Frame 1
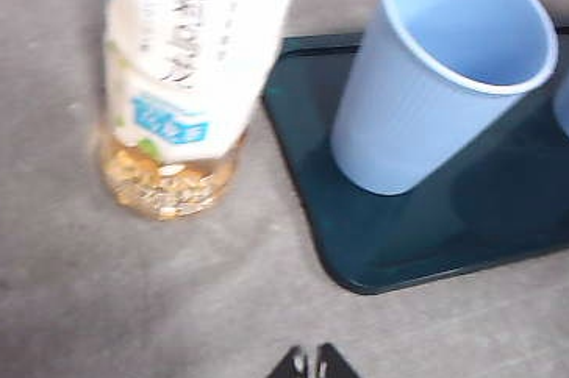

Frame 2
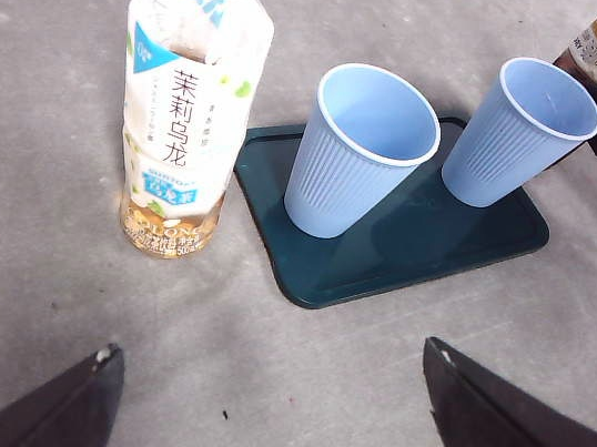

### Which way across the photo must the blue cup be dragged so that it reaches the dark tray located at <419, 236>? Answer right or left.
left

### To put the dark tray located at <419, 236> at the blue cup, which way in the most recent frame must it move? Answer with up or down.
up

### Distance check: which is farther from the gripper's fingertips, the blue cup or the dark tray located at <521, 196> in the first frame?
the dark tray

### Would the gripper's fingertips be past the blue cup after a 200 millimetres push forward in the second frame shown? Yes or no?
no

